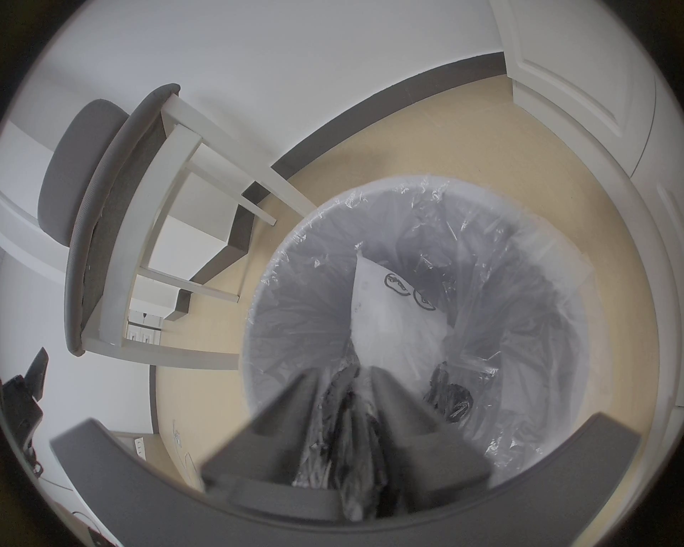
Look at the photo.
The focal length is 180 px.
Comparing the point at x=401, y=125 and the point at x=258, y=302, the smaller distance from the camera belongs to the point at x=258, y=302.
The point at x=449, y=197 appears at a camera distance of 9.5 cm.
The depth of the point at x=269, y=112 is 47.1 cm.
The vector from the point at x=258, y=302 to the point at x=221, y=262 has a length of 76.3 cm.
